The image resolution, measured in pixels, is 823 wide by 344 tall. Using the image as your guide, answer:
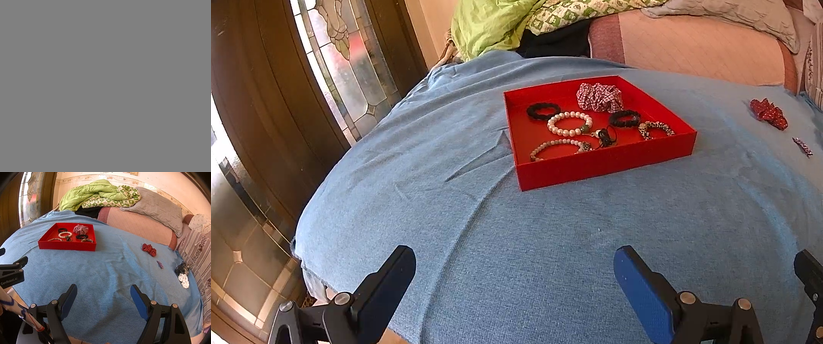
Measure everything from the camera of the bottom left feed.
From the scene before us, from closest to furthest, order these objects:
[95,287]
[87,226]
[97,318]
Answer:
[97,318] → [95,287] → [87,226]

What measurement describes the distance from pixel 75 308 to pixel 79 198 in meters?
0.850

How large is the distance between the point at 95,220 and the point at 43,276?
23.72 inches

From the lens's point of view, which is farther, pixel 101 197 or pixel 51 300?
pixel 101 197

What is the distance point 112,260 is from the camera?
29.7 centimetres

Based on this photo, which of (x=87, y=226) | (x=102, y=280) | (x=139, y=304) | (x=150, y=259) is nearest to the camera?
(x=139, y=304)

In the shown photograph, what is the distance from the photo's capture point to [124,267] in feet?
0.915

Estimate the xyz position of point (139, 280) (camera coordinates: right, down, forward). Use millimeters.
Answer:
(110, 71, 242)

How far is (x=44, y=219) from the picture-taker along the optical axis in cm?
51.0

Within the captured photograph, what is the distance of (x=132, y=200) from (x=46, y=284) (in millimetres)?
790

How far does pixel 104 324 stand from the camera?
0.127 metres

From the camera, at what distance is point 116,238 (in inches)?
18.31

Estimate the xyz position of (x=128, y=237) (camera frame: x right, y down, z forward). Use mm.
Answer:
(152, -141, 525)

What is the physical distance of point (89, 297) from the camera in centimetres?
16.8

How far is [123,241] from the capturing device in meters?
0.445

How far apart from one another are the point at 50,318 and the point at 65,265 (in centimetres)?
20.1

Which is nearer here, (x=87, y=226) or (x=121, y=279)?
(x=121, y=279)

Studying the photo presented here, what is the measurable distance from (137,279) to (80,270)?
0.593ft

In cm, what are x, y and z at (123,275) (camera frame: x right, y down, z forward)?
(5.5, 5.4, 24.5)

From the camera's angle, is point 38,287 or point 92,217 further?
point 92,217

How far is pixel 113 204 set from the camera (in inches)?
24.33

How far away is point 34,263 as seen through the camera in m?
0.197

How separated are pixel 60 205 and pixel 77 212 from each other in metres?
0.255
